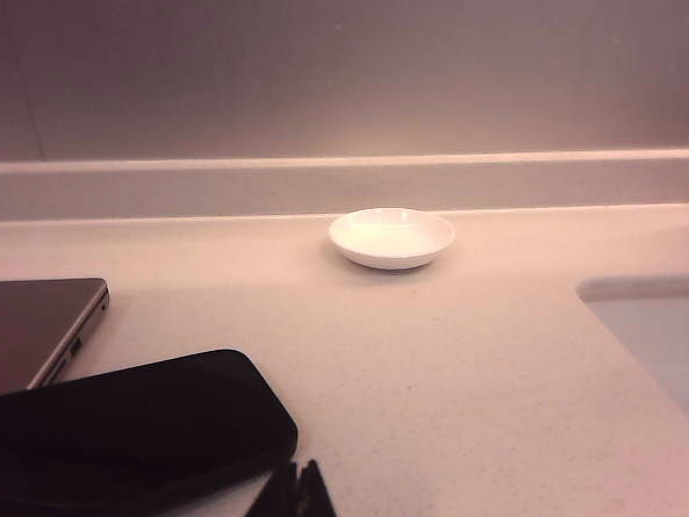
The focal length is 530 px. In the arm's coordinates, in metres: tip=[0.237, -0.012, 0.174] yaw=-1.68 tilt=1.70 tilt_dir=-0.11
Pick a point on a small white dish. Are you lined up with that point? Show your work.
Small white dish: at (392, 237)
Going straight down, the gripper lands: below the picture
Error right in the picture ≈ 0.037 m
Error up in the picture ≈ 0.358 m
Picture right, in the arm's axes = (cos(yaw), sin(yaw)) = (cos(-1.68), sin(-1.68)) = (-0.109, -0.994)
Picture up, in the arm's axes = (-sin(yaw), cos(yaw)) = (0.994, -0.109)
Move = error right × picture right + error up × picture up = 0.037 × (-0.109, -0.994) + 0.358 × (0.994, -0.109) = (0.352, -0.076) m
Target = tip + move = (0.237, -0.012) + (0.352, -0.076) = (0.589, -0.088) m
Distance to move = √(0.352² + (-0.076)²) = 0.360 m
Lined up (within 0.02 m)? 0.360 ≥ 0.02, so no
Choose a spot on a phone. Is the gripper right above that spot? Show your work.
Phone: at (146, 430)
Going straight down, the gripper lands: below the picture
Error right in the picture ≈ -0.085 m
Error up in the picture ≈ 0.114 m
Picture right, in the arm's axes = (cos(yaw), sin(yaw)) = (cos(-1.68), sin(-1.68)) = (-0.109, -0.994)
Picture up, in the arm's axes = (-sin(yaw), cos(yaw)) = (0.994, -0.109)
Move = error right × picture right + error up × picture up = -0.085 × (-0.109, -0.994) + 0.114 × (0.994, -0.109) = (0.123, 0.072) m
Target = tip + move = (0.237, -0.012) + (0.123, 0.072) = (0.360, 0.060) m
Distance to move = √(0.123² + 0.072²) = 0.143 m
Lined up (within 0.02 m)? 0.143 ≥ 0.02, so no
